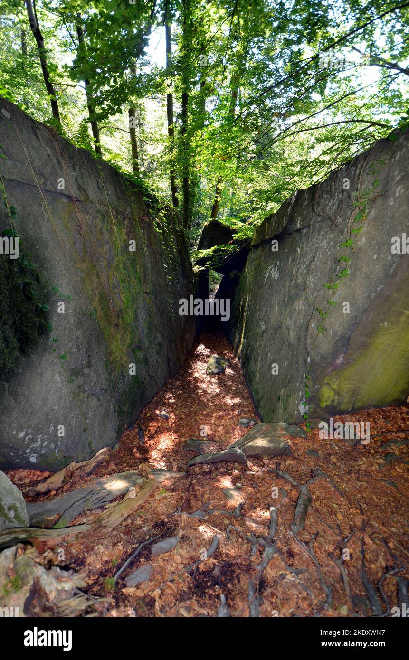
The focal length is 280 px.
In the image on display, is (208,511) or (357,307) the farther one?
(357,307)

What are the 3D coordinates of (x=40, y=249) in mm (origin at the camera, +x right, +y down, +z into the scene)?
(-2052, -999, 3443)

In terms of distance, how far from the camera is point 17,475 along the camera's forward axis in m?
3.32

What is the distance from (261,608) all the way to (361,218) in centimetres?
438

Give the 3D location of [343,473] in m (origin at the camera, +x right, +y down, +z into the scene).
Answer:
(1.66, 1.72, 3.29)

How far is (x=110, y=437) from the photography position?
15.0ft

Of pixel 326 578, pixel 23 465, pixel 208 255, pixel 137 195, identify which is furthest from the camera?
pixel 208 255

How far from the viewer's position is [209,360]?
9.28m

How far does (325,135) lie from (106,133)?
768 centimetres

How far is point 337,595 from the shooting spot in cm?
206

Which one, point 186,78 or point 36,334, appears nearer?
point 36,334

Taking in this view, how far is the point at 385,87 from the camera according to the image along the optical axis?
4.94 m

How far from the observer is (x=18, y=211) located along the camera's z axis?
316 centimetres

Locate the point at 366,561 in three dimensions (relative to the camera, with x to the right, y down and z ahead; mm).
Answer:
(1344, 1920, 2281)

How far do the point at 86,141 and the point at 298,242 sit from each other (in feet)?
13.9

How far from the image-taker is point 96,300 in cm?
436

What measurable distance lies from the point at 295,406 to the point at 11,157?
5027 mm

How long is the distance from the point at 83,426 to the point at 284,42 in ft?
21.2

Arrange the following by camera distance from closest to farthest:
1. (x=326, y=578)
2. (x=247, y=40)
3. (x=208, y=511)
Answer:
(x=326, y=578), (x=208, y=511), (x=247, y=40)

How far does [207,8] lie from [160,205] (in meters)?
3.51

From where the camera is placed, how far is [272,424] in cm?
457

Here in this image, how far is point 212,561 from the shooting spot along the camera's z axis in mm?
2307

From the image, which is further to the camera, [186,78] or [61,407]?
[186,78]
